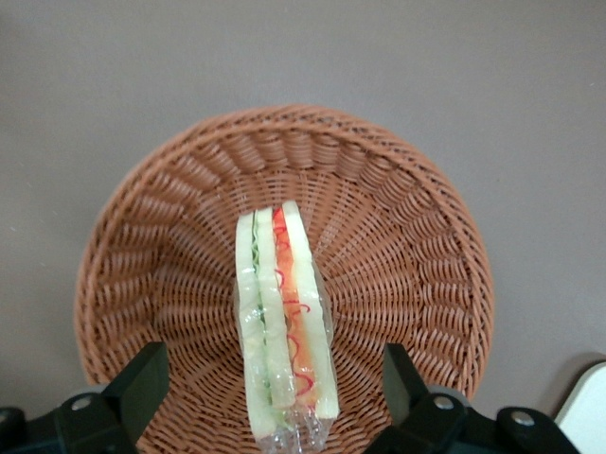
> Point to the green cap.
not in this picture
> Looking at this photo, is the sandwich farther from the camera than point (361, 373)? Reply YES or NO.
NO
